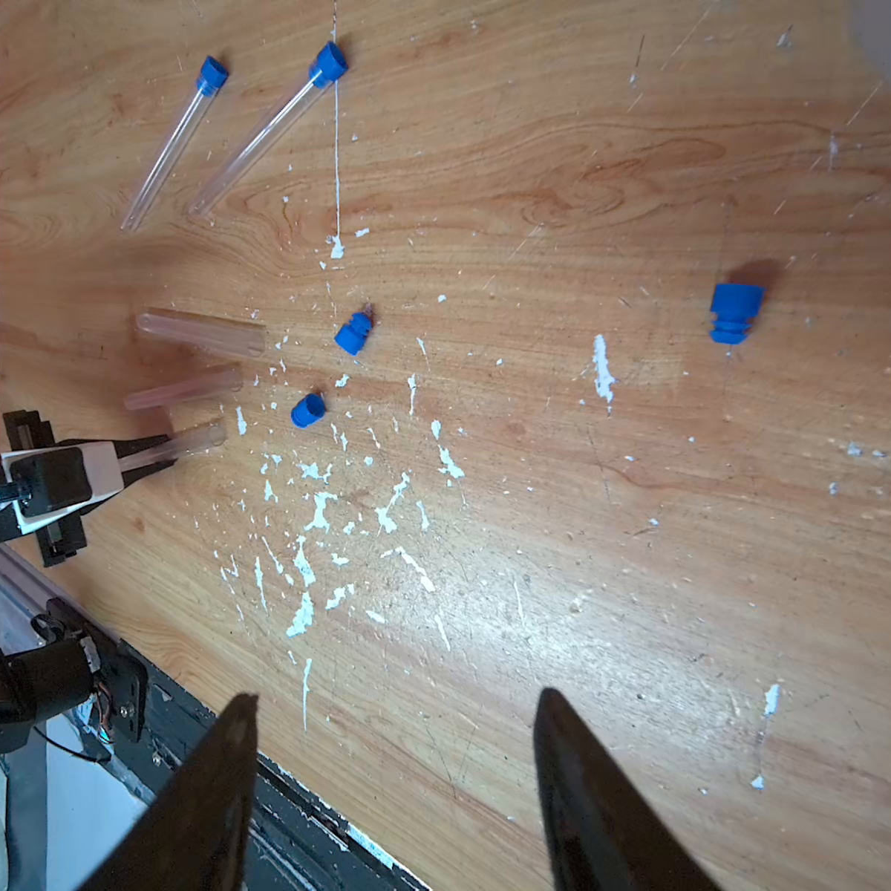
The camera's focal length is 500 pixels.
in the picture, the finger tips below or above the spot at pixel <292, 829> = above
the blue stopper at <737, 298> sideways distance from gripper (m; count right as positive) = +0.126
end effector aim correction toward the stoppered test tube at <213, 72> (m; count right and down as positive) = [-0.134, -0.144]
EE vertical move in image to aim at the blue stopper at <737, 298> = up
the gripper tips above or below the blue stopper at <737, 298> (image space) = below
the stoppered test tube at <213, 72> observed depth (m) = 0.353
